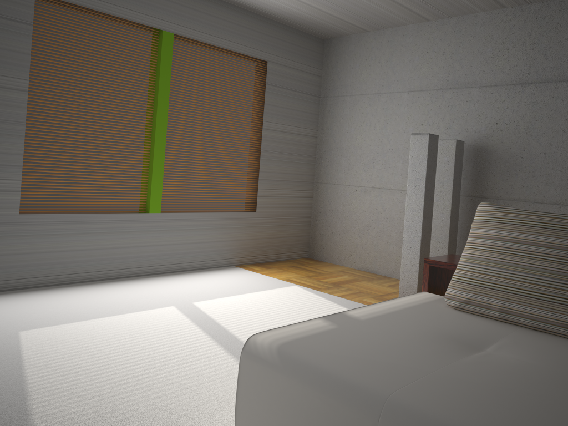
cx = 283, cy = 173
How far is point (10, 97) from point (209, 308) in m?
2.46

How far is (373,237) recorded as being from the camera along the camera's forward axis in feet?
20.7

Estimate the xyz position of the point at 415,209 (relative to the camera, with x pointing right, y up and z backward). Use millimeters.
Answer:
(1302, -358, -4846)

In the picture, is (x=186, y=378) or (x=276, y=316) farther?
(x=276, y=316)

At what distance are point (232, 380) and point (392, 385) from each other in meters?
1.40

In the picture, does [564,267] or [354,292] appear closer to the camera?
[564,267]

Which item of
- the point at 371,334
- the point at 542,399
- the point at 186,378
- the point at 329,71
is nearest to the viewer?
the point at 542,399

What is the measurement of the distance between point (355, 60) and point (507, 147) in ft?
7.76

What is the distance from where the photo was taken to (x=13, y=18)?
4.14m

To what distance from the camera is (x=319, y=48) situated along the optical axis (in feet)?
22.8

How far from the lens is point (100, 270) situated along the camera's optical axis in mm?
4818

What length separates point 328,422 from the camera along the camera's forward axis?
66.2 inches

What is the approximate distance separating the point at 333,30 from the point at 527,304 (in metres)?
4.90

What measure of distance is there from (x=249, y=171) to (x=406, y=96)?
7.25 feet

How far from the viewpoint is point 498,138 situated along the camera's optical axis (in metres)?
5.26

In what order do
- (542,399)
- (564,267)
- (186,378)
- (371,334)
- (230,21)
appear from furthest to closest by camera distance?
(230,21) → (186,378) → (564,267) → (371,334) → (542,399)

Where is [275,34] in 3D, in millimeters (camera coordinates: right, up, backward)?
(-104, 1797, -6335)

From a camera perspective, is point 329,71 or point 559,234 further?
point 329,71

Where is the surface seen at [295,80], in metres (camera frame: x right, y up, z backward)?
(0.15, 1.27, -6.64)

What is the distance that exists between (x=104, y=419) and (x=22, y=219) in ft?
8.47

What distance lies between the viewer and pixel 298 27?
6.54 m

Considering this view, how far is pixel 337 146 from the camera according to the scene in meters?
6.77

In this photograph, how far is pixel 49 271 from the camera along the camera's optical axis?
4.47 meters
